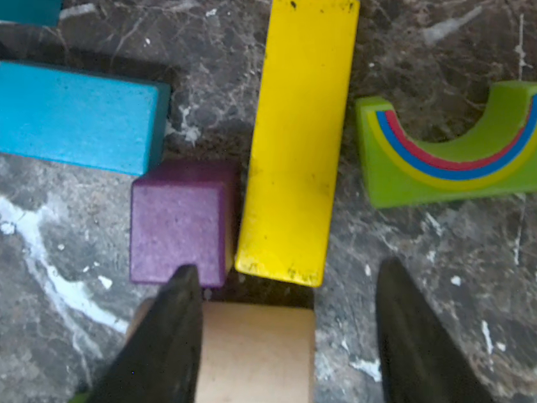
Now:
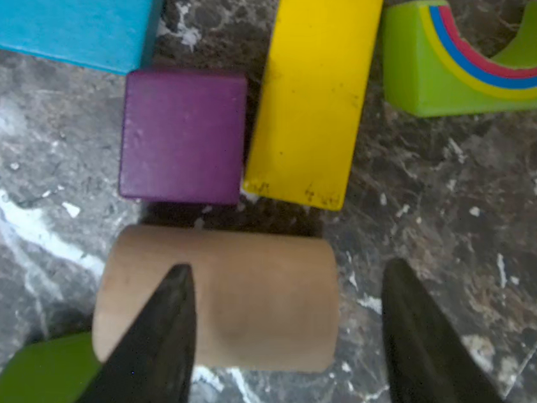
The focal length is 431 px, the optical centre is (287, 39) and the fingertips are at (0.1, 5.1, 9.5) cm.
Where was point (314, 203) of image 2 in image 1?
[296, 279]
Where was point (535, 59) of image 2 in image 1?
[479, 151]
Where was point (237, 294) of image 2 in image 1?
[228, 361]
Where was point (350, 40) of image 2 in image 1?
[319, 136]
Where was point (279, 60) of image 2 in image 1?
[259, 157]
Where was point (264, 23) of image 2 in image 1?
[251, 119]
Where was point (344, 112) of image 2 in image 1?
[317, 199]
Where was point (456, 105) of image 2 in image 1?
[407, 197]
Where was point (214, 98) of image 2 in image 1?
[201, 199]
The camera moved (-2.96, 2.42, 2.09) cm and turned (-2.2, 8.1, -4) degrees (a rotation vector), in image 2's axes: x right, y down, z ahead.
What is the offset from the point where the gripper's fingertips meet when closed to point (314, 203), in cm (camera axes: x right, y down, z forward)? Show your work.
Match in image 1: (296, 279)
Lens distortion: small
With the camera's turn undone = (296, 279) rotated by (2.2, -8.1, 4) degrees = (219, 258)
Shift in x = 219 - 314 = -95 px
Pixels from centre = 219 - 287 = -68 px
Depth = (focal length · move right - pixels from centre · move ahead) / shift = (431 · (-2.96) - (-68) · 2.09) / (-95) = (-1275.76 - (-142.12)) / (-95) = -1133.64 / (-95) = 11.9 cm
Right of the camera ≈ 0.8 cm
Down from the camera ≈ 4.2 cm
From the fingertips = (right, down, depth) - fingertips = (0.8, 4.2, 11.9) - (0.1, 5.1, 9.5) = (0.7, -0.9, 2.4) cm
Would closing now pinch that exact spot? no
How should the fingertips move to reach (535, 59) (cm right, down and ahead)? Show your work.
Match in image 1: (479, 151)
Lens distortion: small
With the camera's turn undone = (479, 151) rotated by (2.2, -8.1, 4) degrees = (401, 139)
Shift in x = 401 - 535 = -134 px
Pixels from centre = 401 - 287 = 114 px
Depth = (focal length · move right - pixels from centre · move ahead) / shift = (431 · (-2.96) - 114 · 2.09) / (-134) = (-1275.76 - 238.26) / (-134) = -1514.02 / (-134) = 11.3 cm
Right of the camera = (x - centre x) · depth / focal length = (535 - 287) · 11.3 / 431 = 6.5 cm
Down from the camera = (y - centre y) · depth / focal length = (59 - 39) · 11.3 / 431 = 0.5 cm
From the fingertips = (right, down, depth) - fingertips = (6.5, 0.5, 11.3) - (0.1, 5.1, 9.5) = (6.4, -4.6, 1.8) cm
Would closing now pinch that exact spot? no
